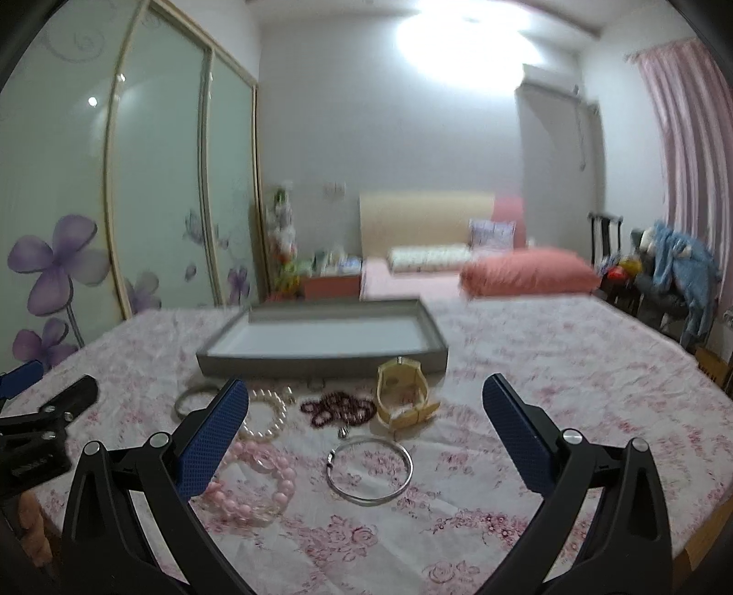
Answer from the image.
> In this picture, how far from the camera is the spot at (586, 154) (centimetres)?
203.0 cm
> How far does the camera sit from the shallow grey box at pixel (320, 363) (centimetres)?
31.5 cm
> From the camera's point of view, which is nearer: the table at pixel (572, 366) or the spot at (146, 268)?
the table at pixel (572, 366)
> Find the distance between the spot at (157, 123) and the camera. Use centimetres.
91.1 cm
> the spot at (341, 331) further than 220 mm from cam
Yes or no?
yes
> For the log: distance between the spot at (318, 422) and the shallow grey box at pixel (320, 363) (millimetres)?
77 mm
